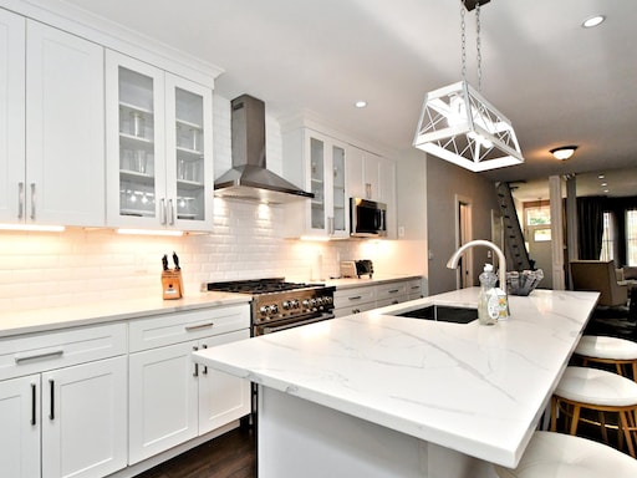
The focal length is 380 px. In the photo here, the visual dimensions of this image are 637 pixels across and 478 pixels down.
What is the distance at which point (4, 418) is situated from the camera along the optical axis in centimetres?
152

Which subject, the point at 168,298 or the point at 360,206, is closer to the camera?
the point at 168,298

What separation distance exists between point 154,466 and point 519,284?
2.69 meters

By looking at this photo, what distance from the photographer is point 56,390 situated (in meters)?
1.68

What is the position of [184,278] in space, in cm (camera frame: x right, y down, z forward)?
(-105, 31, 289)

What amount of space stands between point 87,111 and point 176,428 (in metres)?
1.90

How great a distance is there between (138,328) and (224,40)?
182 cm

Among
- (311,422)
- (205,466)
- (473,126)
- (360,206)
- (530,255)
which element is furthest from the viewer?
(530,255)

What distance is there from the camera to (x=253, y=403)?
2.59 metres

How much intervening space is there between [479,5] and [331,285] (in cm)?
221

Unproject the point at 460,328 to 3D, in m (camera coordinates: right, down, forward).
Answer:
(0.61, 0.39, 1.67)

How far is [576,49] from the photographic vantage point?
268 centimetres

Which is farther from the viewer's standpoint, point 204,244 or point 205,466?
point 204,244

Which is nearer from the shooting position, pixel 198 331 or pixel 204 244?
pixel 198 331

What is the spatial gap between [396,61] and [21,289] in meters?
2.78

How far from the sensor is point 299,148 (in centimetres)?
371

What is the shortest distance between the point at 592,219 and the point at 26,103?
43.0 ft

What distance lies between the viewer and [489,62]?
2.82 meters

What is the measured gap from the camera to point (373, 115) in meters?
3.77

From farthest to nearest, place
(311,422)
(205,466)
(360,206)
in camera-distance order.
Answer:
(360,206), (205,466), (311,422)

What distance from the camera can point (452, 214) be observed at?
570cm

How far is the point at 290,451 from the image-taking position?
123cm

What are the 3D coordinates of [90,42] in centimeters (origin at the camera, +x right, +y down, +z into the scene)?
(-131, -112, 212)
